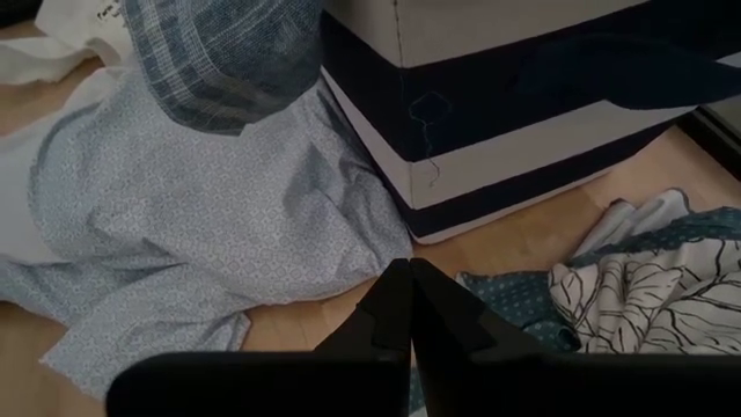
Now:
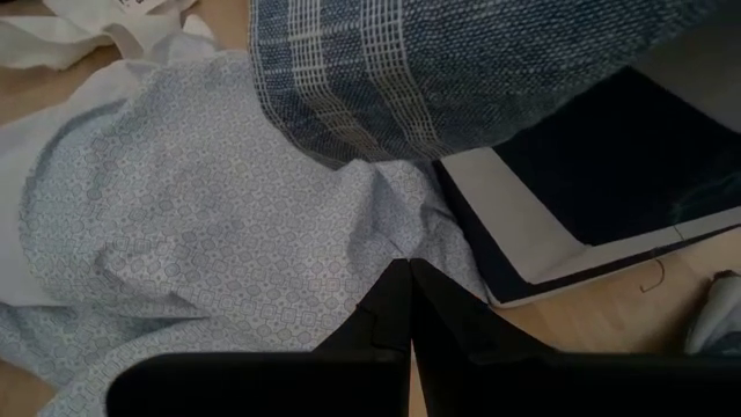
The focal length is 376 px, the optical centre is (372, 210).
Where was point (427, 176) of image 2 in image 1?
[341, 136]
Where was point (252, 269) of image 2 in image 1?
[208, 220]
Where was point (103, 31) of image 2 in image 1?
[87, 45]
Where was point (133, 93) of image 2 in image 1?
[109, 93]
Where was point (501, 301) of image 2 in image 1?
[418, 236]
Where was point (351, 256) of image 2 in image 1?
[286, 205]
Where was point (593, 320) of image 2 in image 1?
[505, 249]
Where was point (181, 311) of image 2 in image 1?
[159, 260]
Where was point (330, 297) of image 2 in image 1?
[269, 236]
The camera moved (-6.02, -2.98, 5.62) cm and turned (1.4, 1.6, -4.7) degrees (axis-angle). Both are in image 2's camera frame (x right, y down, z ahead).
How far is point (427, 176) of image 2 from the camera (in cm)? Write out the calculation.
In image 1: (341, 136)
Lens distortion: small
Corrected for the turn = (341, 136) rotated by (-1.4, -1.6, 4.7) degrees = (336, 143)
Parallax in x = 336 − 427 = -91 px
Pixels from centre = 336 − 372 = -36 px
Depth = (focal length × move right − pixels from centre × move ahead) / parallax = (376 × (-6.02) − (-36) × 5.62) / (-91) = (-2263.52 − (-202.32)) / (-91) = -2061.2 / (-91) = 22.7 cm
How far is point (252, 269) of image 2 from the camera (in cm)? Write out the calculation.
In image 1: (208, 220)
Lens distortion: small
Corrected for the turn = (208, 220) rotated by (-1.4, -1.6, 4.7) degrees = (195, 215)
Parallax in x = 195 − 252 = -57 px
Pixels from centre = 195 − 372 = -177 px
Depth = (focal length × move right − pixels from centre × move ahead) / parallax = (376 × (-6.02) − (-177) × 5.62) / (-57) = (-2263.52 − (-994.74)) / (-57) = -1268.78 / (-57) = 22.3 cm
